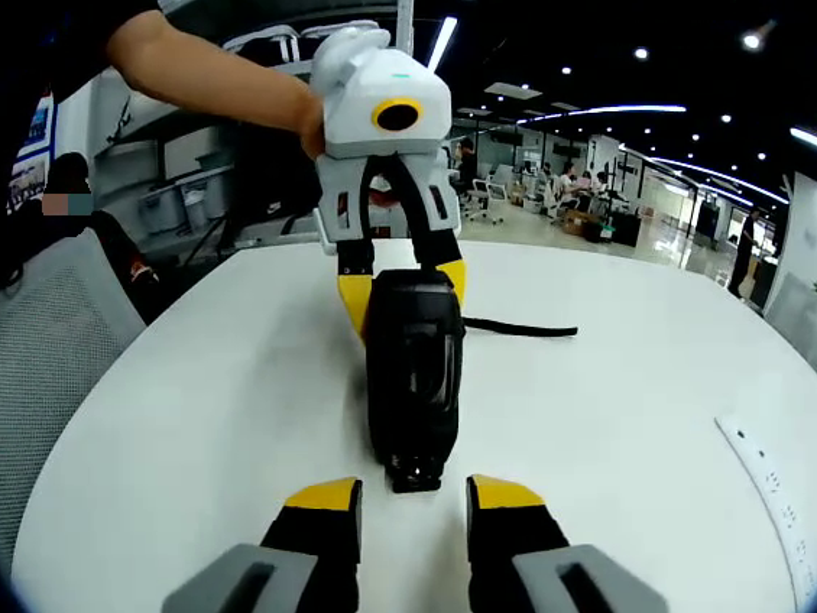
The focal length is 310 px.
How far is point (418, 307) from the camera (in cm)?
13.4
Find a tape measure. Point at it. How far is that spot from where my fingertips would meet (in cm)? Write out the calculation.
Where the fingertips would meet: at (426, 474), depth ≈ 12.5 cm
Tape measure: at (414, 369), depth ≈ 13.1 cm
Ahead = object depth - fingertip depth = 13.1 - 12.5 = 0.6 cm
Right of the fingertips ≈ -0.5 cm
Down from the fingertips ≈ -4.7 cm
Straight-line distance = √(ahead² + right² + down²) = √(0.6² + (-0.5)² + (-4.7)²) = 4.8 cm
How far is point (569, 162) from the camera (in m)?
4.72
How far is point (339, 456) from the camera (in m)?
0.16
